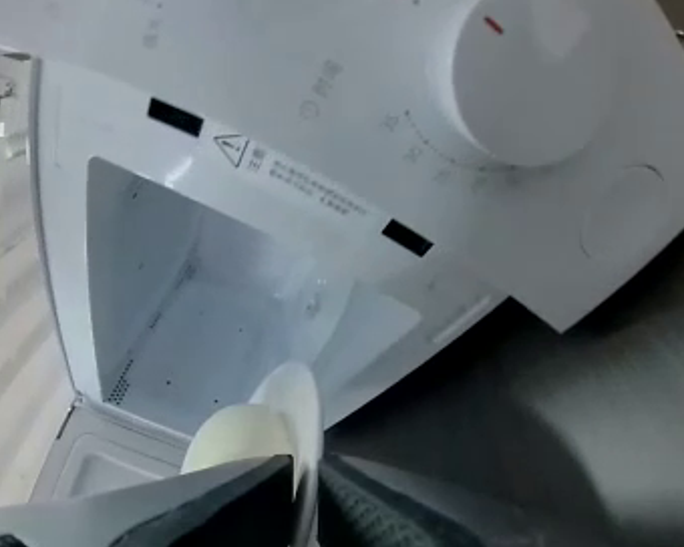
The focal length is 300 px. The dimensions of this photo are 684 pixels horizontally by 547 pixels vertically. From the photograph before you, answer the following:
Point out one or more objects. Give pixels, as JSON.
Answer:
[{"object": "plate", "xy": [298, 457]}]

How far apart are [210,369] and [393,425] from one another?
26.0 centimetres

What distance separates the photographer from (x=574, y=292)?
0.102 metres

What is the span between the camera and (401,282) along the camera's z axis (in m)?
0.143

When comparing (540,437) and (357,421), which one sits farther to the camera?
(357,421)

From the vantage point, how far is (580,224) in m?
0.084

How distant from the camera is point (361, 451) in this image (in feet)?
0.704

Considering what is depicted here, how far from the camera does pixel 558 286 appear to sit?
0.101 m

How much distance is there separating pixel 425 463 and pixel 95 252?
0.768ft

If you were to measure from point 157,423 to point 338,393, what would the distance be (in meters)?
0.221

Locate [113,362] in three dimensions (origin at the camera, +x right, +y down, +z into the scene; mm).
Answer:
(-228, 86, 245)

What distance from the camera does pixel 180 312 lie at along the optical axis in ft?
1.275

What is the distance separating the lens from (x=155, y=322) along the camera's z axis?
0.353 meters

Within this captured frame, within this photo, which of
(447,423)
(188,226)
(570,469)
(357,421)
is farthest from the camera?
(188,226)

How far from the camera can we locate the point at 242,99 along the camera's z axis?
74mm

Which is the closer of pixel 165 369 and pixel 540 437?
pixel 540 437

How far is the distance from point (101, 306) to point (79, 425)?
0.173 m

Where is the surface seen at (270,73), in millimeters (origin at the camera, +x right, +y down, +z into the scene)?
(-16, -49, 67)
